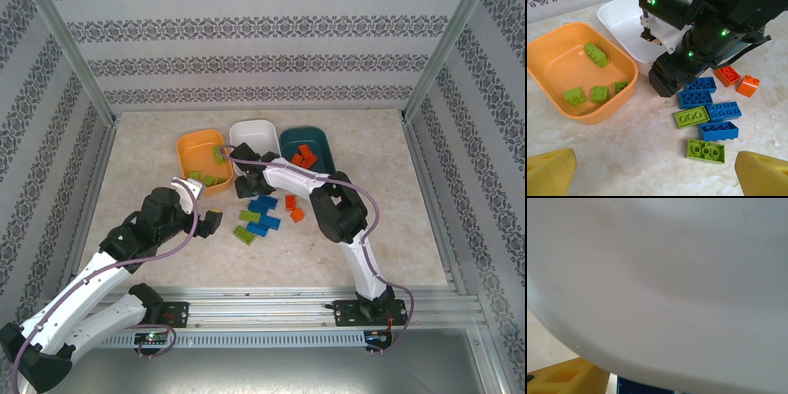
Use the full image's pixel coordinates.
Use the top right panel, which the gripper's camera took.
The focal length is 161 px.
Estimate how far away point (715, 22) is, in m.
0.17
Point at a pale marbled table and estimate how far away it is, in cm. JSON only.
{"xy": [629, 138], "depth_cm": 30.9}
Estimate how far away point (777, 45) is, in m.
0.43
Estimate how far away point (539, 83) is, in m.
0.29
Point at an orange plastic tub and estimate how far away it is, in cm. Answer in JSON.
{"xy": [551, 53], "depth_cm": 38.2}
